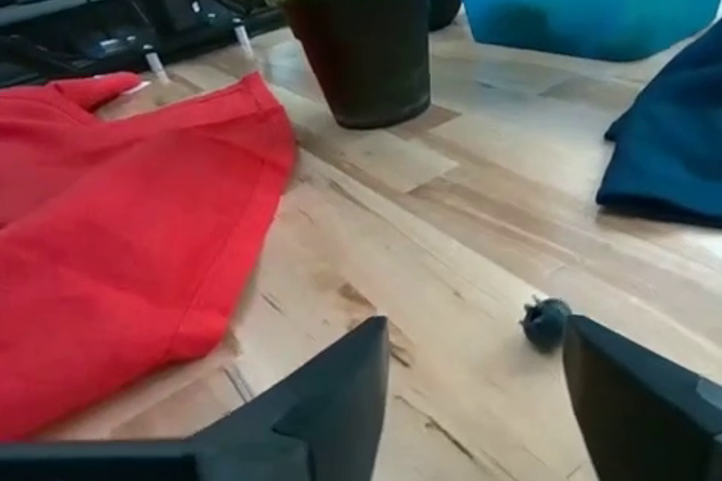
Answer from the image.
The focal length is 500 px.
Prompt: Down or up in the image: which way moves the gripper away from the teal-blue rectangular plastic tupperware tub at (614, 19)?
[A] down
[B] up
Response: [A]

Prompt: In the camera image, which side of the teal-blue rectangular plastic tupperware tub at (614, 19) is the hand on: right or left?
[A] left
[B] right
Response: [A]

